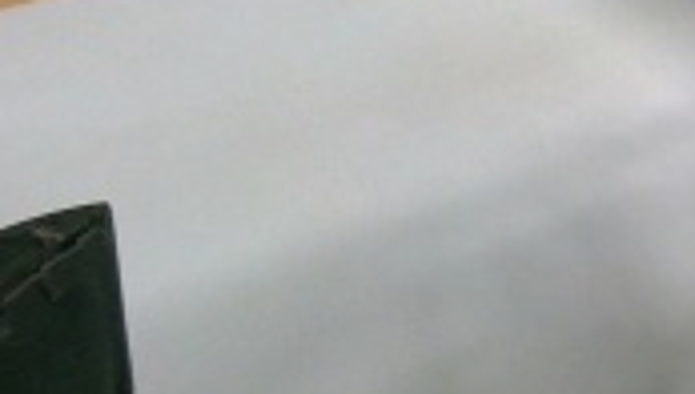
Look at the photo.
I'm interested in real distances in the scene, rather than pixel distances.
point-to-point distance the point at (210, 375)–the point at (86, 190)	9.3 cm
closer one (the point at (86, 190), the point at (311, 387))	the point at (311, 387)
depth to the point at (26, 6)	40.3 cm
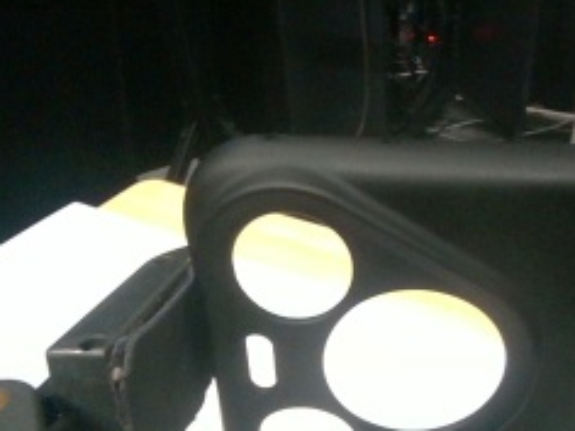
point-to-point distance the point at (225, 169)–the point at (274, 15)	137.2 cm
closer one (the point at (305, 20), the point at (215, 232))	the point at (215, 232)
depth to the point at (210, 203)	7.9 cm
